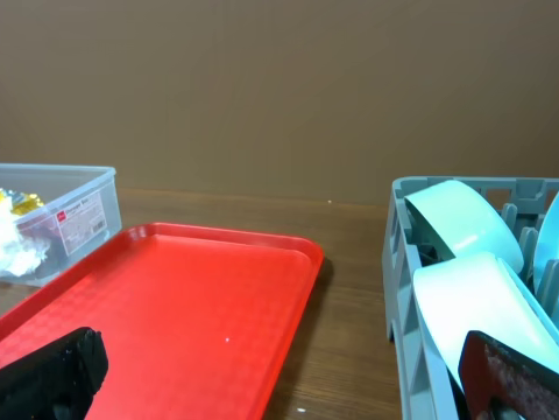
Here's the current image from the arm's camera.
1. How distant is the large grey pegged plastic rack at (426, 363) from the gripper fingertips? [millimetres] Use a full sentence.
From the fingertips, the distance to the large grey pegged plastic rack comes to 142 mm.
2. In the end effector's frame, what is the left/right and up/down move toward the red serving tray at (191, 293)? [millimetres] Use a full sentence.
In the tool frame, pointing the fingers straight at the red serving tray at (191, 293) calls for a shift of 101 mm to the left and 193 mm down.
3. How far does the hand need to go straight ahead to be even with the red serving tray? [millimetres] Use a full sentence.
Along the gripper's pointing direction, the red serving tray lies ahead of the fingertips by 277 mm.
